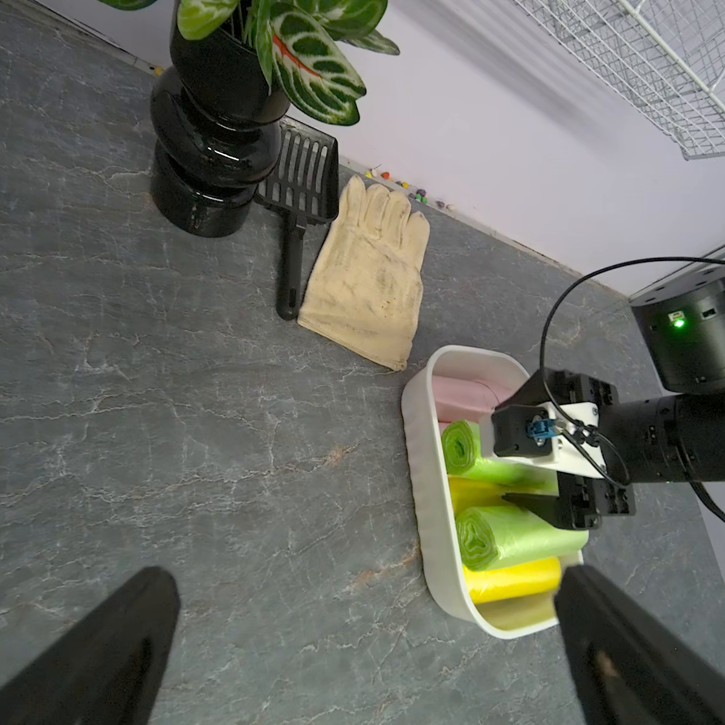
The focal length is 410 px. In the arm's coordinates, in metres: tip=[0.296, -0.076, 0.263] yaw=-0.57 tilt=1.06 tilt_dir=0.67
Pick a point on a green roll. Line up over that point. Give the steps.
Green roll: pixel (466, 449)
Spot straight below the gripper: (179, 592)
Gap right in the image ~ 0.202 m
Gap up in the image ~ 0.103 m
Image right, in the arm's axes = (cos(yaw), sin(yaw)) = (cos(-0.57), sin(-0.57)) = (0.842, -0.540)
Image up, in the arm's axes = (-sin(yaw), cos(yaw)) = (0.540, 0.842)
Move = gap right * image right + gap up * image up = 0.202 * (0.842, -0.540) + 0.103 * (0.540, 0.842) = (0.226, -0.022) m
New position = tip + move = (0.296, -0.076) + (0.226, -0.022) = (0.522, -0.098) m
Length of the move = sqrt(0.226**2 + (-0.022)**2) = 0.227 m
Lined up to begin with (within 0.02 m)? 0.227 >= 0.02, so no
